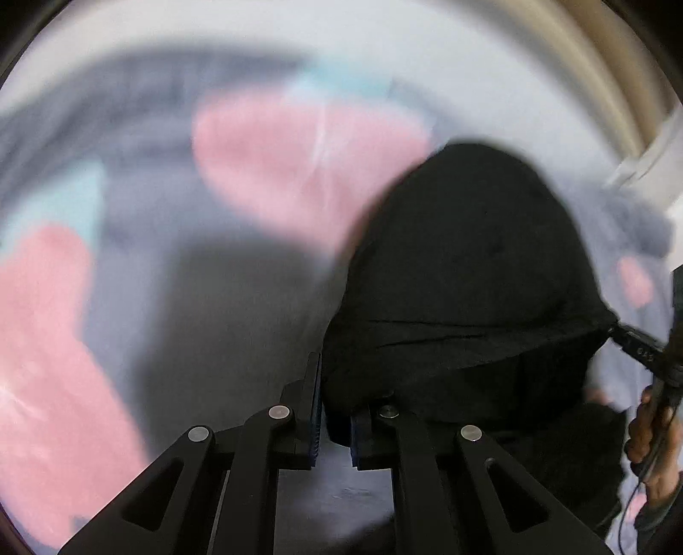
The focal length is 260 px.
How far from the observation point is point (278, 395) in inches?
4.66

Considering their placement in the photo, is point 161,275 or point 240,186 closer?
point 161,275

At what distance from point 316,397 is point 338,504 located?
0.240ft

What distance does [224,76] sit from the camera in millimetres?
170

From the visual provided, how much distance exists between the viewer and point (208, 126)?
159mm

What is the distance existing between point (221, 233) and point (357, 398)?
0.379 feet

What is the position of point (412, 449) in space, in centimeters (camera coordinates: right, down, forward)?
(2.1, 4.4, 6.1)

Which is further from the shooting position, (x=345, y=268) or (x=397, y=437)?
(x=345, y=268)

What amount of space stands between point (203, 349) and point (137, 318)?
0.043 meters

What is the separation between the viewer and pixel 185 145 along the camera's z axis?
15.2 centimetres

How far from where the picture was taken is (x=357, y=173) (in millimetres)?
170

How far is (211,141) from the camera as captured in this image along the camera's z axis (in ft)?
0.512

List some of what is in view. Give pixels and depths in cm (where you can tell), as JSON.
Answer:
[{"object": "pale lavender sheet", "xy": [238, 324], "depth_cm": 12.6}, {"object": "black garment", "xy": [470, 278]}, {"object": "beige band", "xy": [597, 56]}]

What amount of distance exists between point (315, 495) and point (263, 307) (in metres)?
0.102

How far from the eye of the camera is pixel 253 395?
115 millimetres

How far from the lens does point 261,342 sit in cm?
12.6

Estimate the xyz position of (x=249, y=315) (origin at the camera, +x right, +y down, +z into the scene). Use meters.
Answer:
(-0.044, 0.013, 0.129)

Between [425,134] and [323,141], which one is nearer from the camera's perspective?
[323,141]
